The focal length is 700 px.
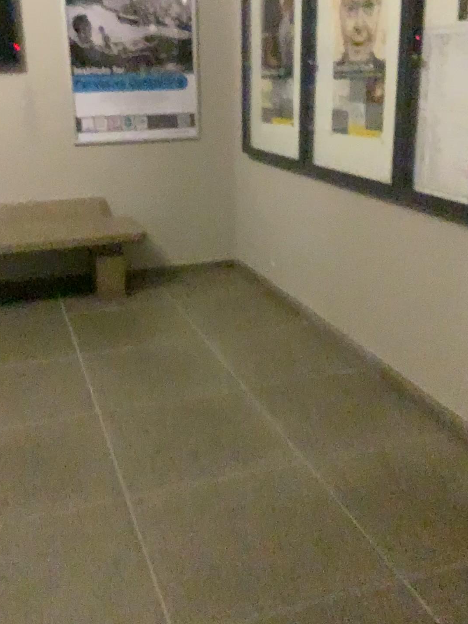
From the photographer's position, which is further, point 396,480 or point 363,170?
point 363,170

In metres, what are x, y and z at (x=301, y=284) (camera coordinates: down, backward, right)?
(-0.16, -4.15, 0.40)

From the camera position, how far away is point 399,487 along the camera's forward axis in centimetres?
252

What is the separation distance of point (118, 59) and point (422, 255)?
2614mm

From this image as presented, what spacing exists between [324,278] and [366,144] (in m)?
0.85

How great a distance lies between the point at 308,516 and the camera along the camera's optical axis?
2.36m

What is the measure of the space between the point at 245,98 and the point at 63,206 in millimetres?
1422

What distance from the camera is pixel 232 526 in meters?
2.32

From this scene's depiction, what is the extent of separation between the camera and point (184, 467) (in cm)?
265

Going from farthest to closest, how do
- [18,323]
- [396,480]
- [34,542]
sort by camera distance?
[18,323] → [396,480] → [34,542]

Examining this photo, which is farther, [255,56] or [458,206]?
[255,56]

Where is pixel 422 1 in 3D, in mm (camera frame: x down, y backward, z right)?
(-1207, -2706, 731)

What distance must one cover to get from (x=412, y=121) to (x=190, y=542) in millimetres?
1862

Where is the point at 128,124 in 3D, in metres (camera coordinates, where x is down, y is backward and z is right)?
(-1.27, -4.69, -0.71)

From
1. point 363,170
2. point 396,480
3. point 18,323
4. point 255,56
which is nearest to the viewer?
point 396,480

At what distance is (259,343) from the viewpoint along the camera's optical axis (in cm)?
375

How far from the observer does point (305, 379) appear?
335 cm

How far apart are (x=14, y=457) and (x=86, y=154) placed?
2531 millimetres

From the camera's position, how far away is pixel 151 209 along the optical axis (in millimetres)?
4887

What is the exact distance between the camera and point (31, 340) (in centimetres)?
385

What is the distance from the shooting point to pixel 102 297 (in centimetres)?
445

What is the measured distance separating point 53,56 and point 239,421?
280 centimetres

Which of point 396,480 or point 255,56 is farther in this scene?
point 255,56
